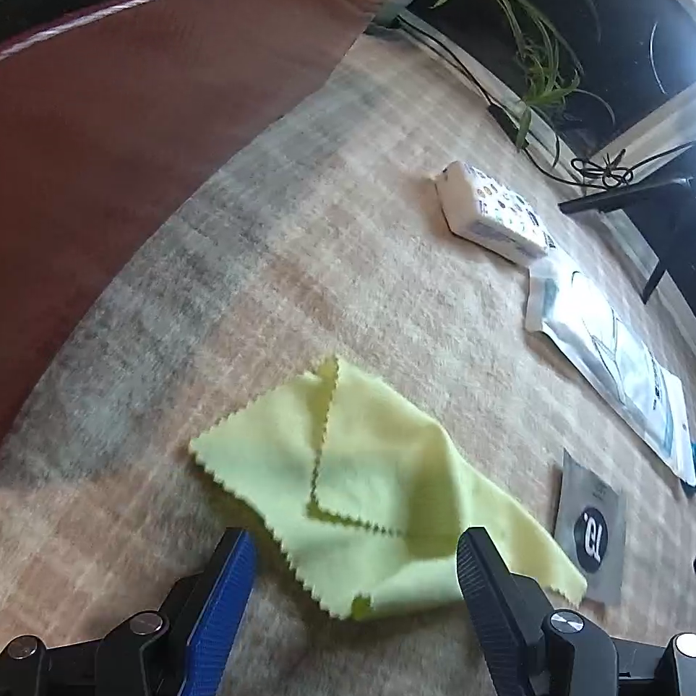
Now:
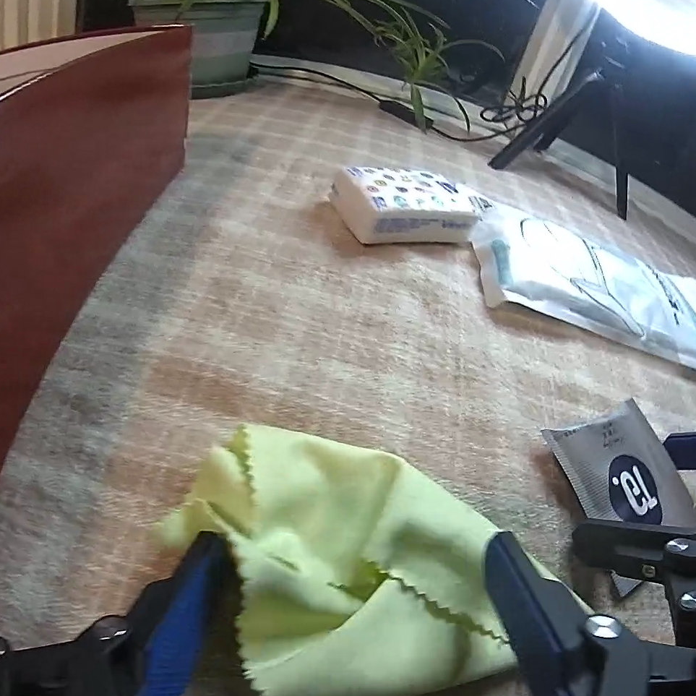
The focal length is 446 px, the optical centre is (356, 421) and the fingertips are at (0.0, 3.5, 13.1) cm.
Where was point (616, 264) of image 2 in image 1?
[628, 339]
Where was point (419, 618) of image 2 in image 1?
[434, 560]
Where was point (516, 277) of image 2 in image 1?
[554, 316]
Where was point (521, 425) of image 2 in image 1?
[520, 431]
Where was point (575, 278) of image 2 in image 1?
[596, 337]
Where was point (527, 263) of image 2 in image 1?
[566, 308]
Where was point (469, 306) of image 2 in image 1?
[512, 321]
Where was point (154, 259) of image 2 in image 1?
[284, 160]
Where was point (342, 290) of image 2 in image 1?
[428, 264]
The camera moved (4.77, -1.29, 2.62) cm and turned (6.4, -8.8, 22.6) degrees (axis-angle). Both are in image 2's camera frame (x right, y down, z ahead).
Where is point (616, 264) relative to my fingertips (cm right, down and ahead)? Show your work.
Match in image 1: (628, 339)
Lens distortion: too large to triangulate
Depth by eye ≈ 25.4 cm
Right of the camera ≈ 17.8 cm
Down from the camera ≈ -10.8 cm
Offset = (right, down, depth) − fingertips = (17.8, -10.8, 25.4) − (0.0, 3.5, 13.1) = (17.8, -14.3, 12.3) cm
Is that point where the fingertips would close? no
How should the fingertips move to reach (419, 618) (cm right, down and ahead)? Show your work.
Match in image 1: (434, 560)
Lens distortion: noticeable, but triangulation still works here
With the camera's turn undone = (434, 560) rotated by (-6.4, 8.8, -22.6) degrees = (573, 565)
Parallax in x = 573 − 419 = 154 px
Pixels from centre = 573 − 356 = 217 px
Depth = (focal length × move right − pixels from centre × move ahead) / parallax = (446 × 4.77 − 217 × 2.62) / 154 = (2127.42 − 568.54) / 154 = 1558.88 / 154 = 10.1 cm
Right of the camera ≈ 1.5 cm
Down from the camera ≈ 4.8 cm
Offset = (right, down, depth) − fingertips = (1.5, 4.8, 10.1) − (0.0, 3.5, 13.1) = (1.5, 1.3, -3.0) cm
Is that point where the fingertips would close? maybe
